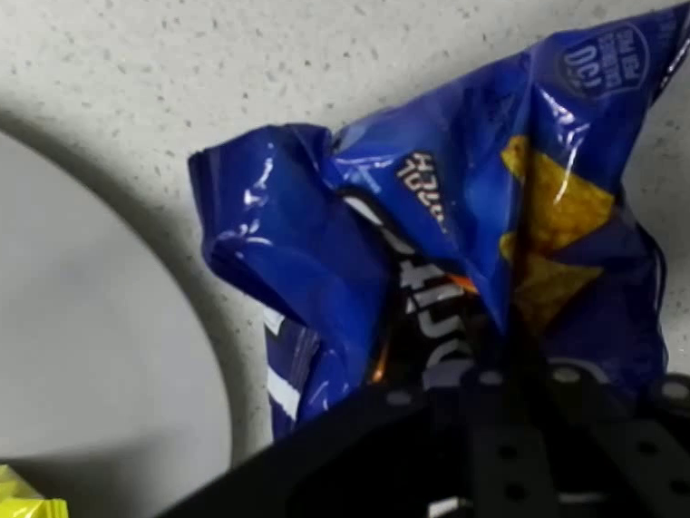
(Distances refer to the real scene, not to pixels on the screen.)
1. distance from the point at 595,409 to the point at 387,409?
About 3.5 cm apart.
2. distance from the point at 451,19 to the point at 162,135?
About 10.3 cm apart.
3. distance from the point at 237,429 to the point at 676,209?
About 19.6 cm apart.
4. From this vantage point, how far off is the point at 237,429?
The point at 237,429 sits about 28.3 cm away.
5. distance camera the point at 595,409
It's roughly 10.9 cm from the lens.
